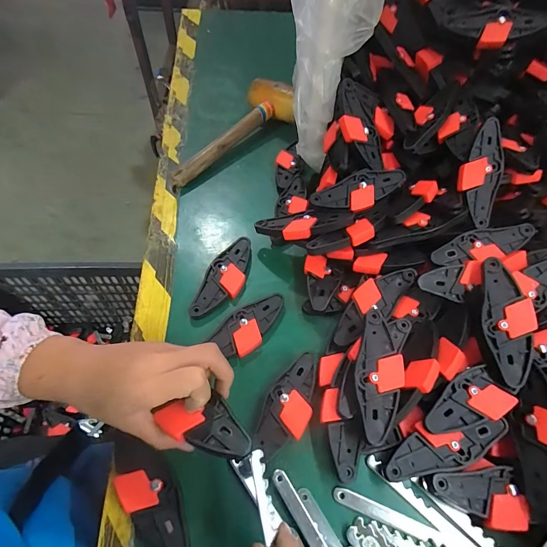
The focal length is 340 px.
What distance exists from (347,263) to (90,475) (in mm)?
388

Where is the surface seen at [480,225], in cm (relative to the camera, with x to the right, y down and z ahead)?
(24.9, -5.8, 40.5)

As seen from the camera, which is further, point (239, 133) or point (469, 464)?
point (239, 133)

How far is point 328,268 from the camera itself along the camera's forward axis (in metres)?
0.42

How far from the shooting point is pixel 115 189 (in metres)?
1.65

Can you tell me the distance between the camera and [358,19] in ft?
1.27

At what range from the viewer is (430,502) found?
0.32 m

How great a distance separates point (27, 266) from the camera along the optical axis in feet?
2.63

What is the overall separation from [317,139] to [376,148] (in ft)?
0.31

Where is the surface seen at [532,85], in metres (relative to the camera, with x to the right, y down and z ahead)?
(0.357, -0.259, 0.464)

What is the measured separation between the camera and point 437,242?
408mm

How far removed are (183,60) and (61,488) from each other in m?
0.83

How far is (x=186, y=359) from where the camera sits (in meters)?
0.28

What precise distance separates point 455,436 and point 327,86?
0.43m

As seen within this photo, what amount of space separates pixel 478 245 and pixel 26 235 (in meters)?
1.58

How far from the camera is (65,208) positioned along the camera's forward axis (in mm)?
1411

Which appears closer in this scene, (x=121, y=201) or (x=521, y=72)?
(x=521, y=72)

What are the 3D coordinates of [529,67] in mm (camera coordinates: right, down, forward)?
(338, -271, 442)

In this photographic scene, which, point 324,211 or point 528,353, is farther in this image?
point 324,211

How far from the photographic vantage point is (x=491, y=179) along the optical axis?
0.40m

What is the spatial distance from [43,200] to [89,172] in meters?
0.26

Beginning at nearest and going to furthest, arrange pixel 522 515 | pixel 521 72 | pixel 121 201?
pixel 522 515 → pixel 521 72 → pixel 121 201

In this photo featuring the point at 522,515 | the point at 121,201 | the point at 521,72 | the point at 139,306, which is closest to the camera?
the point at 522,515
